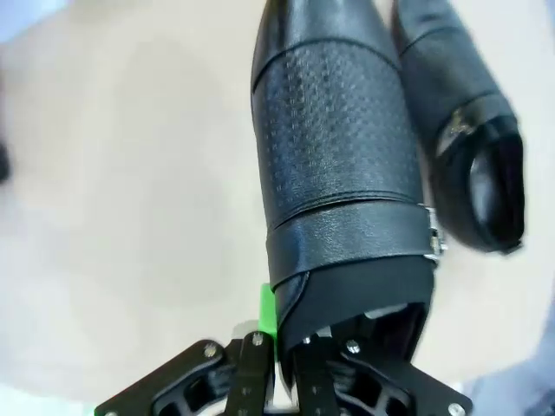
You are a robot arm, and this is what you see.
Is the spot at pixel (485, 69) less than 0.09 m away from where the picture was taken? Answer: No
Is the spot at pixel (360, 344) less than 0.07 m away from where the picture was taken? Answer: No
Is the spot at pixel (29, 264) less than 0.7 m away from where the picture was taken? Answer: Yes
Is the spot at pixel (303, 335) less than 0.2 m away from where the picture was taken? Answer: Yes
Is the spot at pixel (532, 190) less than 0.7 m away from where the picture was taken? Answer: Yes
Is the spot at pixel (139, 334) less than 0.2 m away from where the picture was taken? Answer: No
